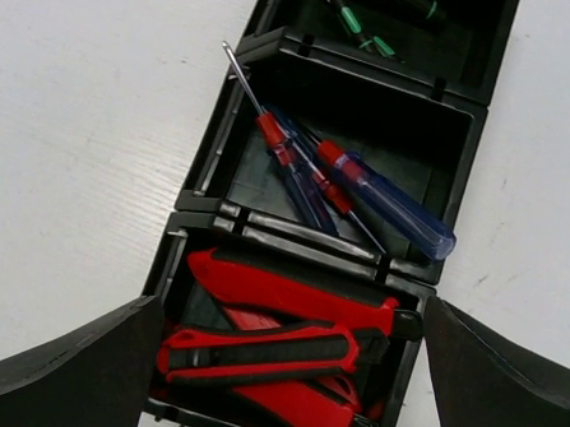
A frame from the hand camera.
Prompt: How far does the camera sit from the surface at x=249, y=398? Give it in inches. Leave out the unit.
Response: 12

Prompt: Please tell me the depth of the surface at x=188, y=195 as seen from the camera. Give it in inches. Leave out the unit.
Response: 13

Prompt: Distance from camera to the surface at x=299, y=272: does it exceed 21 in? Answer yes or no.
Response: no

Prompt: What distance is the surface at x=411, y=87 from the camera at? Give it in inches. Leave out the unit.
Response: 12

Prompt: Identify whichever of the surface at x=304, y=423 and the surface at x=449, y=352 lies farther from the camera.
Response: surface at x=304, y=423

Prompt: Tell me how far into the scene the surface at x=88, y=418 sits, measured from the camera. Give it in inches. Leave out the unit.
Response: 4

